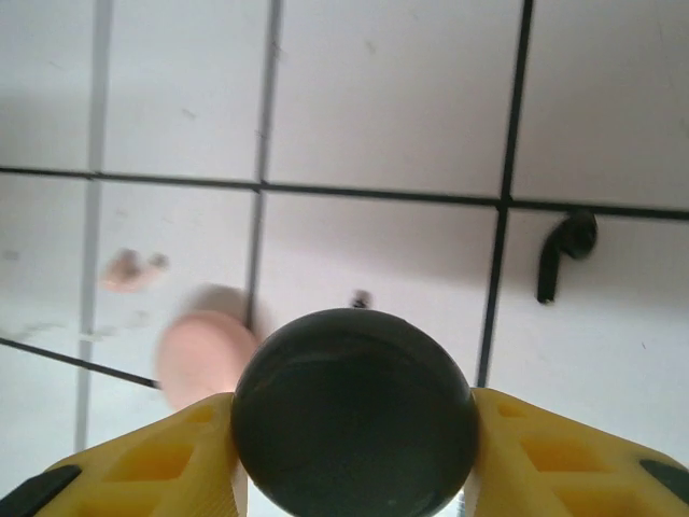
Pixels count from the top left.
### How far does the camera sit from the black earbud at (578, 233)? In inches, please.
5.3

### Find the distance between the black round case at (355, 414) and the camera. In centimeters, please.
7.3

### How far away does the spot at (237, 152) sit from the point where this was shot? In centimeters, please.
18.8

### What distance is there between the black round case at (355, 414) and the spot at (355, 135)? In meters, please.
0.123

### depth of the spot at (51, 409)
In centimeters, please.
23.7

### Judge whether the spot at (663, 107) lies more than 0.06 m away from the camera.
yes

